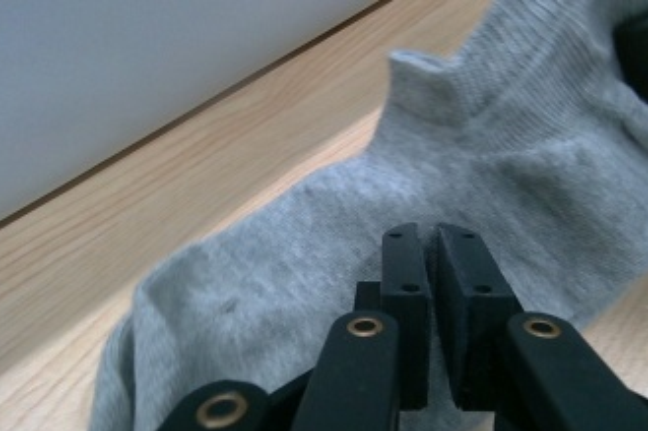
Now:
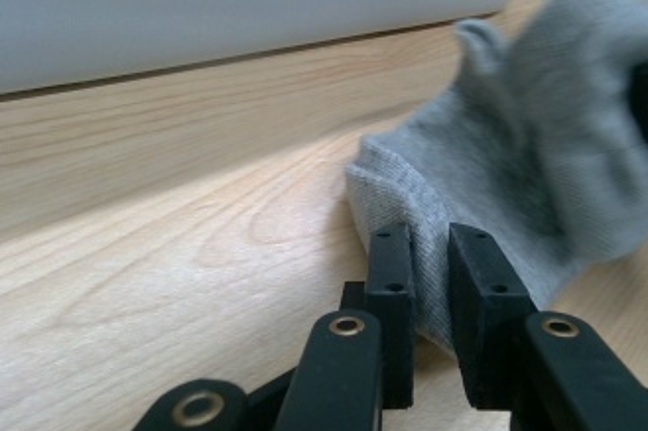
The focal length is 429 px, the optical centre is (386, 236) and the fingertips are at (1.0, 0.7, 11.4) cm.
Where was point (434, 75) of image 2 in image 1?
[334, 100]
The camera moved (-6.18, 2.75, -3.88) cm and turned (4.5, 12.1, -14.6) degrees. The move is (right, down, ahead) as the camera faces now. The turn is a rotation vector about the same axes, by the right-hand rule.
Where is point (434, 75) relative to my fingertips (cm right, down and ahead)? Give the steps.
In image 1: (334, 100)
Lens distortion: small
With the camera's turn undone = (334, 100) rotated by (-4.5, -12.1, 14.6) degrees = (275, 111)
Disparity in x = 275 - 434 = -159 px
Pixels from centre = 275 - 386 = -111 px
Depth = (focal length · move right - pixels from centre · move ahead) / disparity = (429 · (-6.18) - (-111) · (-3.88)) / (-159) = (-2651.22 - 430.68) / (-159) = -3081.9 / (-159) = 19.4 cm
Right of the camera = (x - centre x) · depth / focal length = (434 - 386) · 19.4 / 429 = 2.2 cm
Down from the camera = (y - centre y) · depth / focal length = (75 - 236) · 19.4 / 429 = -7.3 cm
Offset = (right, down, depth) - fingertips = (2.2, -7.3, 19.4) - (1.0, 0.7, 11.4) = (1.2, -8.0, 8.0) cm
Would the fingertips close on that exact spot? no
